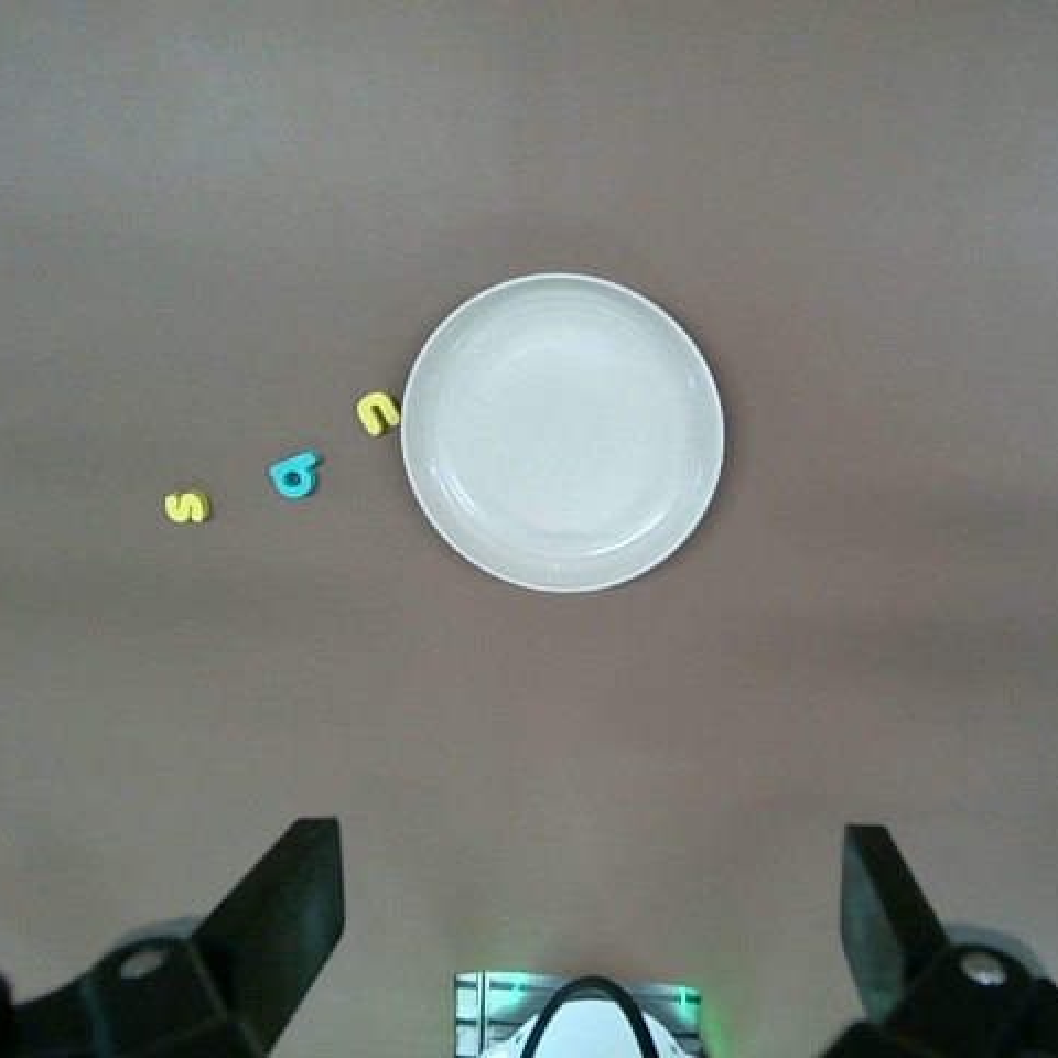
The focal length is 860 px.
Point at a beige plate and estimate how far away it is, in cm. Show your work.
Pixel: (563, 430)
Edges: (402, 433), (726, 433)
Span in the image = 726 − 402 = 324 px
Actual span ≈ 20.2 cm
Distance from the camera = focal length × actual span / span in the image = 860 × 20.2 / 324 = 53.6 cm
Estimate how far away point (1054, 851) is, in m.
0.642
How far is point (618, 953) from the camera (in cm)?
67.2
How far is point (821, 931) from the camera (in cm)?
66.4
